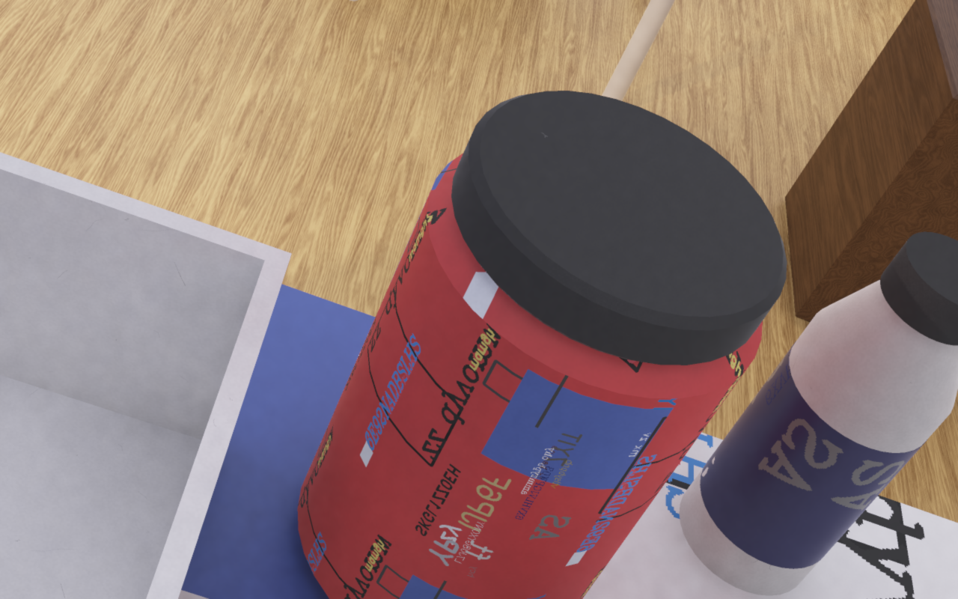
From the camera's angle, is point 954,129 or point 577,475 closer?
point 577,475

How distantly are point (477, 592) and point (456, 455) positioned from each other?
4.5 centimetres

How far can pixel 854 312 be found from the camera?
379 millimetres

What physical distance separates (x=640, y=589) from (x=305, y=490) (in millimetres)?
108

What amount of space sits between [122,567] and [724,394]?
0.159m

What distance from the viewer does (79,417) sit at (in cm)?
38.1

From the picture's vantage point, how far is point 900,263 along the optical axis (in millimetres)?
367

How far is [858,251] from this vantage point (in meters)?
1.626

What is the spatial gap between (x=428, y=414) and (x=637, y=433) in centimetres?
4.8

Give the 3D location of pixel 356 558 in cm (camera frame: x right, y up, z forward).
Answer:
(-3.1, -6.6, 35.1)

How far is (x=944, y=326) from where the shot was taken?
1.185ft

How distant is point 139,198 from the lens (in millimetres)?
1441

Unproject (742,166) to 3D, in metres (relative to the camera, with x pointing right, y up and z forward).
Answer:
(0.364, 0.184, 1.912)

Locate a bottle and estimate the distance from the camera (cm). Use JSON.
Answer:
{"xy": [831, 424], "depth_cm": 38.2}

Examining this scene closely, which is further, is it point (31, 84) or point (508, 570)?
point (31, 84)

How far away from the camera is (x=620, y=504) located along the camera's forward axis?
32.5cm

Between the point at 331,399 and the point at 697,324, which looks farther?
the point at 331,399

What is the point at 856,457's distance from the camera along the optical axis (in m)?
0.385
